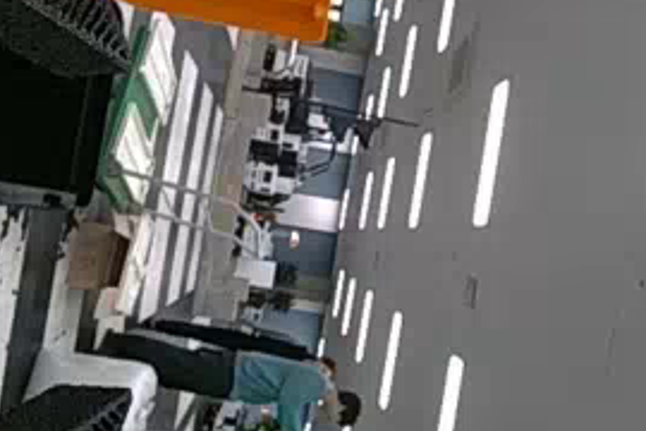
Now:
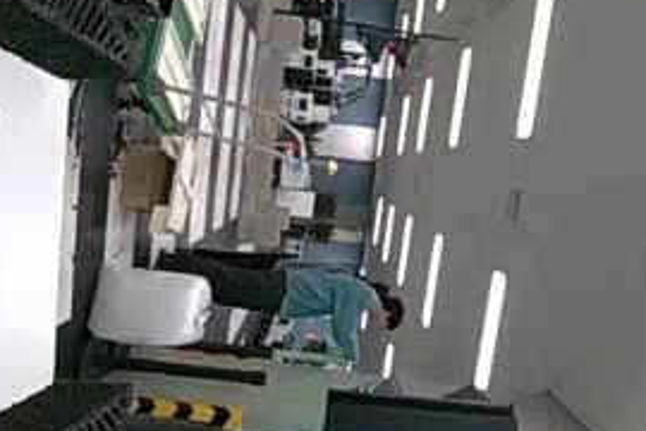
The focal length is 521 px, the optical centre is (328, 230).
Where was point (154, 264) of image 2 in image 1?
[98, 346]
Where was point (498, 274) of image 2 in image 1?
[456, 359]
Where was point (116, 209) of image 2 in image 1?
[61, 290]
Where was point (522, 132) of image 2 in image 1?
[478, 220]
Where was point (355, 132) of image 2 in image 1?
[319, 203]
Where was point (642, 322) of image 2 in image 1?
[595, 424]
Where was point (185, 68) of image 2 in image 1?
[146, 148]
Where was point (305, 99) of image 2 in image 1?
[269, 171]
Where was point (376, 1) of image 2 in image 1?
[344, 80]
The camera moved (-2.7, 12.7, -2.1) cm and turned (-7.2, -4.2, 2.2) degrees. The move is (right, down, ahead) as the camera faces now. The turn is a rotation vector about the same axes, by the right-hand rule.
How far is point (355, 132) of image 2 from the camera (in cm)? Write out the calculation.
In image 1: (319, 203)
Lens distortion: small
Corrected for the turn = (319, 203) rotated by (7.2, 4.2, -2.2) degrees = (355, 136)
Shift in y = 136 - 132 = 4 px, too small to triangulate
Depth by eye ≈ 1153.7 cm
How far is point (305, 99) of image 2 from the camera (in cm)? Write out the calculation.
In image 1: (269, 171)
Lens distortion: small
Corrected for the turn = (269, 171) rotated by (7.2, 4.2, -2.2) degrees = (303, 106)
Shift in y = 106 - 99 = 7 px, too small to triangulate
Depth by eye ≈ 915.2 cm
